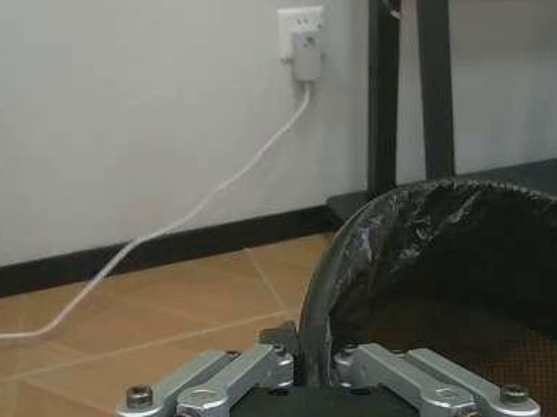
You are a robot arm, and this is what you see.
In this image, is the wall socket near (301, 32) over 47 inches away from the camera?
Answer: No
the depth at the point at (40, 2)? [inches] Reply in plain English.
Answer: From the viewpoint of this photo, the point at (40, 2) is 31.9 inches away.
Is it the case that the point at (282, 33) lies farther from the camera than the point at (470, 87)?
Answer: No
